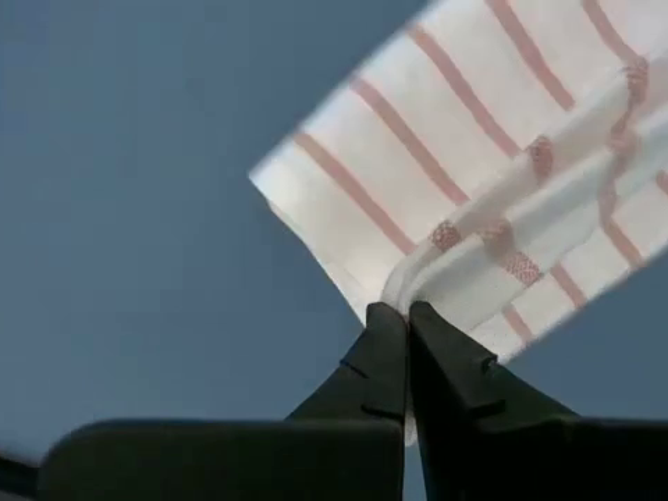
<question>How far apart are the spot at pixel 109,395 and the spot at pixel 120,78 in real space, point to point? Use a full sentence.</question>
<answer>The segment joining the spot at pixel 109,395 and the spot at pixel 120,78 has a length of 16.0 centimeters.</answer>
<question>How far apart are the spot at pixel 163,81 and the spot at pixel 240,315 in real space, point to point? Use a full sentence.</question>
<answer>The segment joining the spot at pixel 163,81 and the spot at pixel 240,315 has a length of 12.1 centimeters.</answer>
<question>How far apart are the spot at pixel 125,91 and the spot at pixel 329,46 in real space, point to point? Use a full sentence.</question>
<answer>The segment joining the spot at pixel 125,91 and the spot at pixel 329,46 has a length of 10.1 centimeters.</answer>
